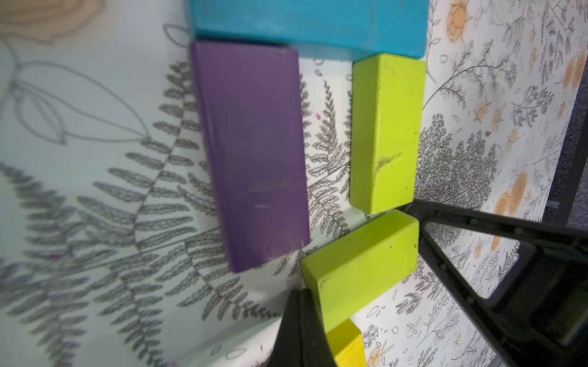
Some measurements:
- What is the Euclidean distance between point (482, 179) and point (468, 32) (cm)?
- Just about 11.2 cm.
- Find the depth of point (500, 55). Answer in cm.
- Roughly 14.9 cm from the viewpoint.
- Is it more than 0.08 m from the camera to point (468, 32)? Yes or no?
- yes
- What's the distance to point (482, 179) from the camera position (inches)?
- 6.9 in or so.
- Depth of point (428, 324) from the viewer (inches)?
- Point (428, 324) sits about 7.0 in away.
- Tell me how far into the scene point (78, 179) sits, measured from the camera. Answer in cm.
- That's 5.3 cm.
